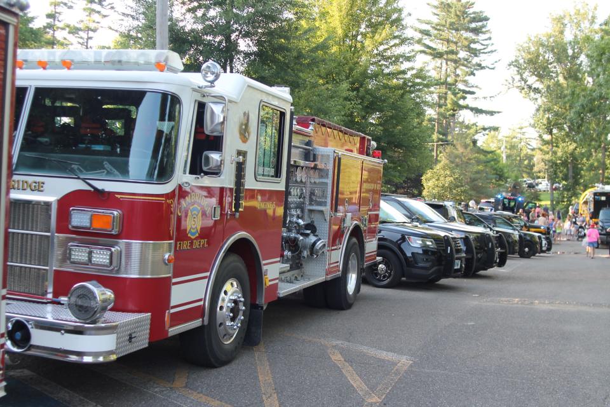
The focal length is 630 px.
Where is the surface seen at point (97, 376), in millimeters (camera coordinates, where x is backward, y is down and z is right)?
(-5617, 1532, -1842)

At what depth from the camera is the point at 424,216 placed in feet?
47.7

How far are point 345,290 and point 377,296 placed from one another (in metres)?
1.99

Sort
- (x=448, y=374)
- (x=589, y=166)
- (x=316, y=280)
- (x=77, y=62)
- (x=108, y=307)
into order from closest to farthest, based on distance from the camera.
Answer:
(x=108, y=307), (x=77, y=62), (x=448, y=374), (x=316, y=280), (x=589, y=166)

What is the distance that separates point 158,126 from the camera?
5027 millimetres

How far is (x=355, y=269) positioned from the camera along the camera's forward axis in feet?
33.5

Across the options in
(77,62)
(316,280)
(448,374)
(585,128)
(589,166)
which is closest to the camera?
(77,62)

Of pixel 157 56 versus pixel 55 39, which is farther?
pixel 55 39

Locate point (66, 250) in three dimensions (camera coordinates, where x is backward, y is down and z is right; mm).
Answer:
(-4812, 355, -1815)

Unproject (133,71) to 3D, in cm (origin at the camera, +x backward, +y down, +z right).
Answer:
(-521, -109, -141)

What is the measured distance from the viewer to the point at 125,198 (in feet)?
15.6

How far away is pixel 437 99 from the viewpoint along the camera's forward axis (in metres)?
58.3

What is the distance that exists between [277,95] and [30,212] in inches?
120

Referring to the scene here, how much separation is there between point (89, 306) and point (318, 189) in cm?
471

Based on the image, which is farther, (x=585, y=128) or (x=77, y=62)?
(x=585, y=128)

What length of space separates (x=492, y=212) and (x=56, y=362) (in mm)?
21932

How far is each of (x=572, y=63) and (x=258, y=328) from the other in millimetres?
49595

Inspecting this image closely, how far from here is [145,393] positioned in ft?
17.1

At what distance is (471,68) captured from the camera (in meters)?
58.8

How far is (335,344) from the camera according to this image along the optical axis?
294 inches

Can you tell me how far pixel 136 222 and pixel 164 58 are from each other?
142cm

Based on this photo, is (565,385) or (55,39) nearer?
(565,385)

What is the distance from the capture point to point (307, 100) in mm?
16438
